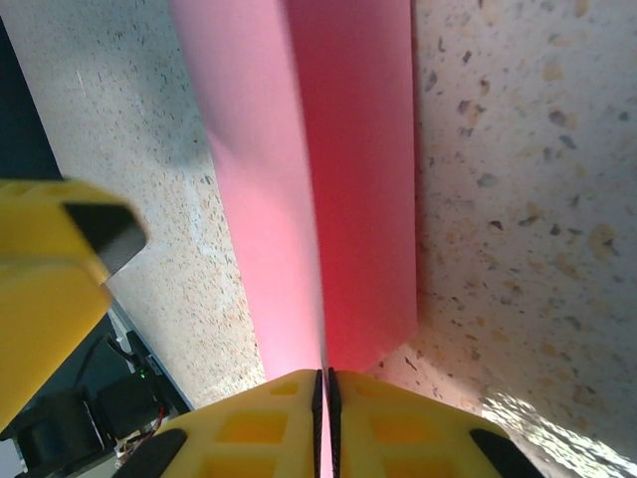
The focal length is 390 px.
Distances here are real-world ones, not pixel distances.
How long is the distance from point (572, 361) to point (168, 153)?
18.0cm

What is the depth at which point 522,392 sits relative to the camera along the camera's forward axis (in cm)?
7.8

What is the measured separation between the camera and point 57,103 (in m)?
0.388

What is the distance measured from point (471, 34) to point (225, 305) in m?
0.168

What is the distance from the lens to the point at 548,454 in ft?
0.258

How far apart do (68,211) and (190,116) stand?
59 millimetres

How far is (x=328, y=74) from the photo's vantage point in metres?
0.064

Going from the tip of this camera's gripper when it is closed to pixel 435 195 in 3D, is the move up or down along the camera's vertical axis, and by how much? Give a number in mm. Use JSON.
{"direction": "up", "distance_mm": 44}

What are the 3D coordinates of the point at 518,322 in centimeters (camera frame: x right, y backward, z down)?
(3.8, -7.4, 1.5)

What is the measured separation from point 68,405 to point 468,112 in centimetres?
48.7

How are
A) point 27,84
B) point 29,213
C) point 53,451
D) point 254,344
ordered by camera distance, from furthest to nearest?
point 27,84
point 53,451
point 254,344
point 29,213

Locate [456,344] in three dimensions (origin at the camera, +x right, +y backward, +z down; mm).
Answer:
(31, -88, 23)

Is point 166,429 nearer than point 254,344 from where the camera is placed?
Yes

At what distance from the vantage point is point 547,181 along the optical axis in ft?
0.200

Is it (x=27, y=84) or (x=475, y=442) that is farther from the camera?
(x=27, y=84)

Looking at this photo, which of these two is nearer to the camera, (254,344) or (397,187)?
(397,187)

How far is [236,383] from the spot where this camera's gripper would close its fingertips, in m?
0.159

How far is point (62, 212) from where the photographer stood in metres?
0.122

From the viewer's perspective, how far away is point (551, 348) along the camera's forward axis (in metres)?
0.070

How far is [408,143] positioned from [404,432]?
0.175 feet

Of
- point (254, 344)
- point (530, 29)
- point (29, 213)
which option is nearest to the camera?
point (530, 29)

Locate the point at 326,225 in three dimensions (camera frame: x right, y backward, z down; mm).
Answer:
(1, -73, -3)

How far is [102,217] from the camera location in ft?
0.407

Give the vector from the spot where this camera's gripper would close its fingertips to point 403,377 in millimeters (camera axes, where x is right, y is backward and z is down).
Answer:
(22, -14, 3)

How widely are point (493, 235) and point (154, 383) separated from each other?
47.6 centimetres

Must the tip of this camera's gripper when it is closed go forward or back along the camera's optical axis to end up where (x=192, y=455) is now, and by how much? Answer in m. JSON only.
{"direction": "back", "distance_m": 0.037}

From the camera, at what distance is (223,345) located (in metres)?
0.227
